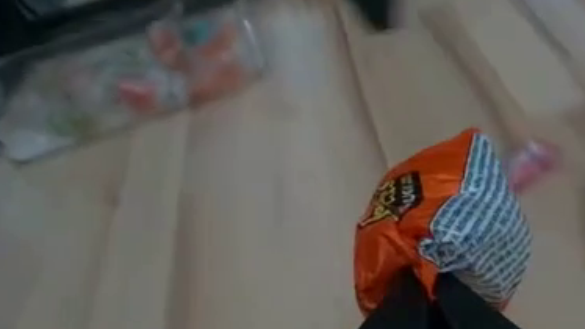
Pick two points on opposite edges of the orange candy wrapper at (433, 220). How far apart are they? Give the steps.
Real size ~ 3.9 cm
Edge pixels: (358, 223), (525, 217)
Size in the image = sqrt((525 - 358)**2 + (223 - 217)**2) = 167 px
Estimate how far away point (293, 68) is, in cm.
41.9
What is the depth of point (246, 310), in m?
0.265
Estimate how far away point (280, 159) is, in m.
0.343
